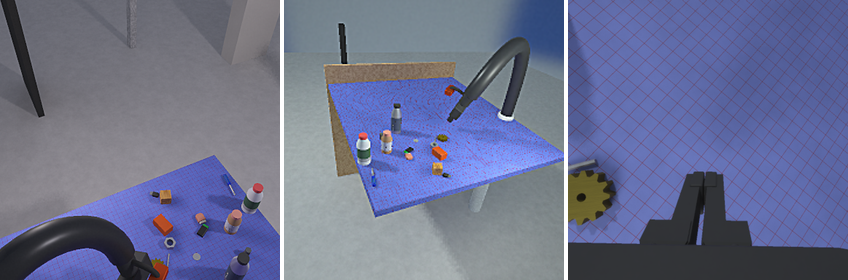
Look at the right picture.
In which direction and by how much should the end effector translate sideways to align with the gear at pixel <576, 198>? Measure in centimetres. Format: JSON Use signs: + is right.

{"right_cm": -12.1}

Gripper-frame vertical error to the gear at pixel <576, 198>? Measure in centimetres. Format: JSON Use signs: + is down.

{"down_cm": 2.0}

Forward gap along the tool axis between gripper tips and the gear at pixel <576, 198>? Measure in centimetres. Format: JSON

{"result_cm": 0.6}

